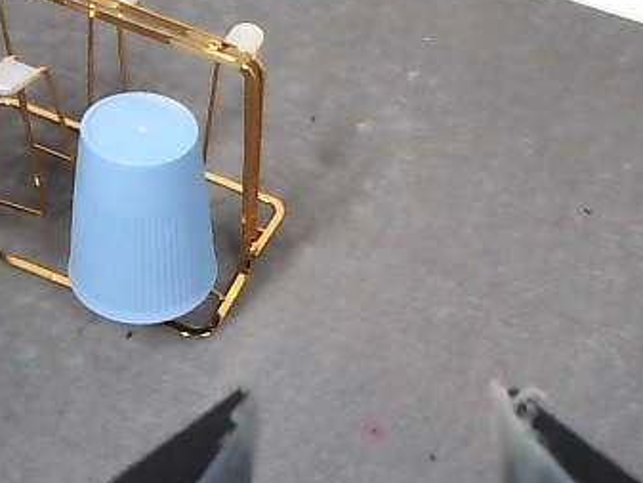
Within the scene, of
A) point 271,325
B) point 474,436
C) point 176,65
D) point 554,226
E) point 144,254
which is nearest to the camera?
point 144,254

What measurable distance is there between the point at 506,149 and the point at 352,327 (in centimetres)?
22.1

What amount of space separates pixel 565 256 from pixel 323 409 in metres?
0.220

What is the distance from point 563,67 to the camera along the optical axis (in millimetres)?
754

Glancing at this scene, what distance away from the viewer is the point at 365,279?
0.574 metres

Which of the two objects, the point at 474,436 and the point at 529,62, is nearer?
the point at 474,436

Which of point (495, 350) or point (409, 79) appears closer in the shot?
point (495, 350)

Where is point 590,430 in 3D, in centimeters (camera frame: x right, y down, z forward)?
(16.5, 11.7, 51.8)

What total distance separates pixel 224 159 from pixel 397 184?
128 mm

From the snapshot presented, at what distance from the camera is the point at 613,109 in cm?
72.4

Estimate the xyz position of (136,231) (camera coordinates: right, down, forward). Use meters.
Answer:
(-0.091, -0.005, 0.436)

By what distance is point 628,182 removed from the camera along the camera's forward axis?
0.668 meters

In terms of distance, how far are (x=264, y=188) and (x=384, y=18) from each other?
0.242 meters

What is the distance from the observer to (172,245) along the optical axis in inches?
17.74

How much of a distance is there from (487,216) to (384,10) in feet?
0.821

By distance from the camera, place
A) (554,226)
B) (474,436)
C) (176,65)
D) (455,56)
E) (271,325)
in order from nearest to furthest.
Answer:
(474,436), (271,325), (554,226), (176,65), (455,56)

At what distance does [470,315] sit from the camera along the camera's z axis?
565mm

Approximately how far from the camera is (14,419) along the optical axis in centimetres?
48.2

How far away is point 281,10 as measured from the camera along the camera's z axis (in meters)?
0.753

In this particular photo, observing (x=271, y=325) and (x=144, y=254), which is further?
(x=271, y=325)

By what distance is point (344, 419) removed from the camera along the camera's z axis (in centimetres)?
50.4

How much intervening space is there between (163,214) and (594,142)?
0.404m

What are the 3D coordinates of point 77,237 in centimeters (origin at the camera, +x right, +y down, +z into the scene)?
(-12.5, -0.2, 45.7)
